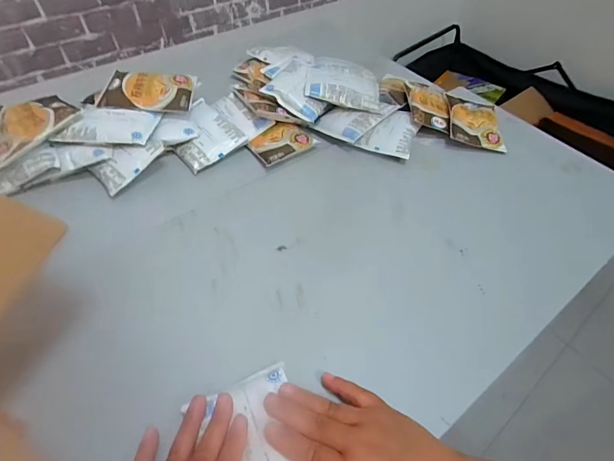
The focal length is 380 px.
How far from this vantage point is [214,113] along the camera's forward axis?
636mm

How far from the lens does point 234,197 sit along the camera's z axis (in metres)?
0.558

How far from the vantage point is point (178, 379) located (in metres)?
0.399

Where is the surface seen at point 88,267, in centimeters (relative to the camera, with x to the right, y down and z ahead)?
(-24.4, 4.2, 44.9)

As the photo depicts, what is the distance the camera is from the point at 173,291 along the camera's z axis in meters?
0.456

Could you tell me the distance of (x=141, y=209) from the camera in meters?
0.535

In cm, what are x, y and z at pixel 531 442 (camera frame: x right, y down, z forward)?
(83.3, 78.5, 135.9)

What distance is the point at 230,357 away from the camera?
1.349ft

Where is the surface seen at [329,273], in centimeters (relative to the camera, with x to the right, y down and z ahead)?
(2.9, 5.4, 47.8)

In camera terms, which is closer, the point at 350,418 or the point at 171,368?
the point at 350,418

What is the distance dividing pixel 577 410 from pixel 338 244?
1320mm

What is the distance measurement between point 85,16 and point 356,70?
0.628 metres

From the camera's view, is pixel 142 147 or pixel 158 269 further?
pixel 142 147

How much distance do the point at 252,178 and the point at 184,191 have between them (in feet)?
0.325

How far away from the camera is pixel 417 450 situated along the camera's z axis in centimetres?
30.2

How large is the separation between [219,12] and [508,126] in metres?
0.825

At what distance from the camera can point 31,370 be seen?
0.382 metres

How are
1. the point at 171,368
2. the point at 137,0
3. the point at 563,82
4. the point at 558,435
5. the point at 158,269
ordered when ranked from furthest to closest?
the point at 563,82, the point at 558,435, the point at 137,0, the point at 158,269, the point at 171,368

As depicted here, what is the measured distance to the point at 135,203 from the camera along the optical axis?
0.545 metres

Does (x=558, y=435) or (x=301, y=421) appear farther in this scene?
(x=558, y=435)

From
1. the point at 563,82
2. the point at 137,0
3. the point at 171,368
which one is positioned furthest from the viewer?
the point at 563,82

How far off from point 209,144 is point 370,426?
0.461m

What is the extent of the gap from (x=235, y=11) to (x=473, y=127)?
2.625 feet
